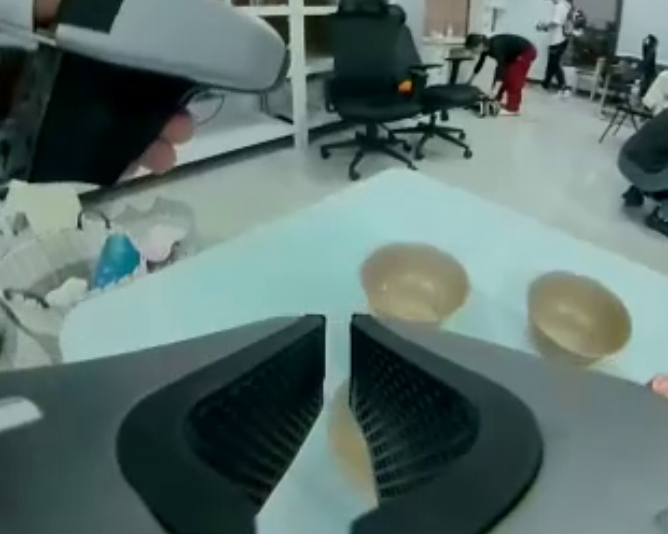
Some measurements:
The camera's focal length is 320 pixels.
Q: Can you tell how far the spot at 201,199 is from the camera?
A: 1.8 m
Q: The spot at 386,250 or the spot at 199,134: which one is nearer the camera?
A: the spot at 386,250
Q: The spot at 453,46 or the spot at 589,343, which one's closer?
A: the spot at 589,343
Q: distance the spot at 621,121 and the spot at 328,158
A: 3.0 m
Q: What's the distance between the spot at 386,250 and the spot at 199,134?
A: 2.1 m
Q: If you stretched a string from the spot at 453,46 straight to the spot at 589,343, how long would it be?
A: 3.8 m
